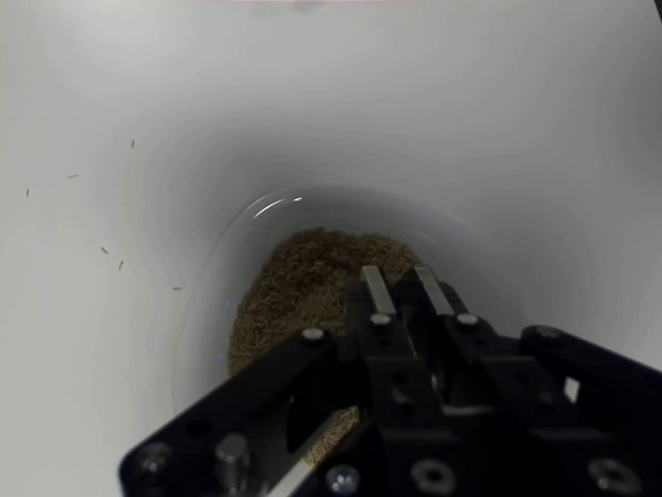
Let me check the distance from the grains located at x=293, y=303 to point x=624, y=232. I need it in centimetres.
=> 24.1 cm
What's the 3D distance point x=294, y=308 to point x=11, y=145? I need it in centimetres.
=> 28.3 cm
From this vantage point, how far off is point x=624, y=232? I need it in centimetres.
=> 34.8 cm
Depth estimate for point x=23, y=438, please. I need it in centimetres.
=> 32.4 cm
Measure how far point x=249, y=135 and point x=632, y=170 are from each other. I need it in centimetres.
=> 29.1 cm
